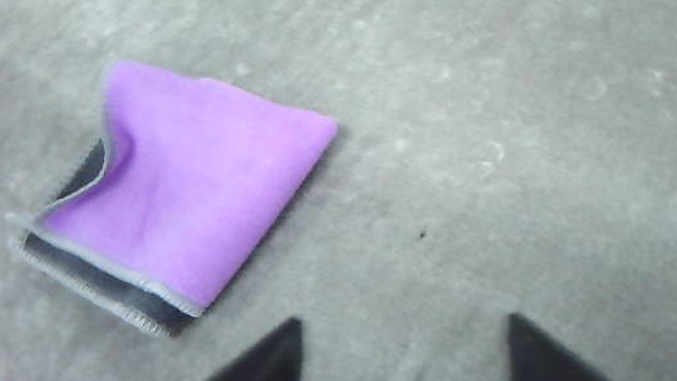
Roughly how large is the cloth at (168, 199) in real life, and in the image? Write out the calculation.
Physical size: about 13.3 cm
Endpoints: (108, 310), (231, 86)
Size in the image = sqrt((231 - 108)^2 + (310 - 86)^2) = 256 px
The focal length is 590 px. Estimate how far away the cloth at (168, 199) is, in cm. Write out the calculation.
Distance from the camera = focal length * physical size / size in the image = 590 * 13.3 / 256 = 30.7 cm
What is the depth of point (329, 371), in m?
0.253
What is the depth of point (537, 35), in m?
0.331
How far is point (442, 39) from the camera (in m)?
0.345
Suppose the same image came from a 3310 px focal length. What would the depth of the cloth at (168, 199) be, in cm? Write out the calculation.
Distance from the camera = focal length * physical size / size in the image = 3310 * 13.3 / 256 = 172.0 cm
